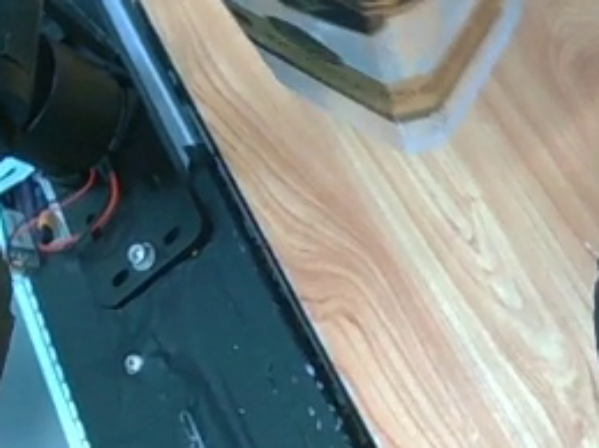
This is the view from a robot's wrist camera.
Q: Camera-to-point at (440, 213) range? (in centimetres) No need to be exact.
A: 43
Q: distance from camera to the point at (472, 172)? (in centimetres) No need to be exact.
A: 42
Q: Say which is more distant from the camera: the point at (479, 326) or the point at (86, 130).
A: point at (86, 130)
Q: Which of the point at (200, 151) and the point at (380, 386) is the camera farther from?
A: point at (200, 151)
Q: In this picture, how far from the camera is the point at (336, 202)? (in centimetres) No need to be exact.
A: 45
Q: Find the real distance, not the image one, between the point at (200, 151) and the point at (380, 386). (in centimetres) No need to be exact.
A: 16
